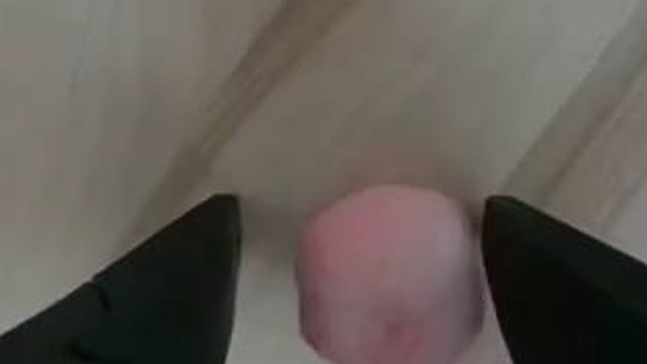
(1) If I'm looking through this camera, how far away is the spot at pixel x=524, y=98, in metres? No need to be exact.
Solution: 0.10
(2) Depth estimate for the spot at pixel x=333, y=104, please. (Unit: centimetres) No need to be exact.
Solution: 10
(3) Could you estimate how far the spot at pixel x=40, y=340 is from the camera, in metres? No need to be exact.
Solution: 0.06
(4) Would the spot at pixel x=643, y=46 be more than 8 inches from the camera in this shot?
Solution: Nope
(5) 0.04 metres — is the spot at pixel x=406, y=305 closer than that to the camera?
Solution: Nope
